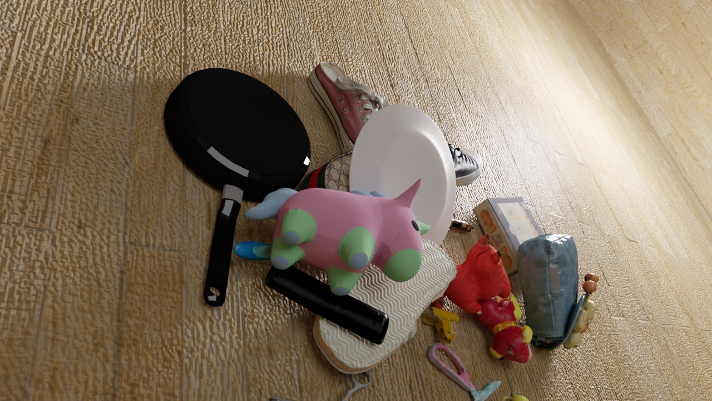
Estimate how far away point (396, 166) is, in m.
0.757
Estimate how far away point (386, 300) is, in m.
0.642
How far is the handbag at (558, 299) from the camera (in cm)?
86.3
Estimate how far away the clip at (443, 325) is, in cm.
72.7
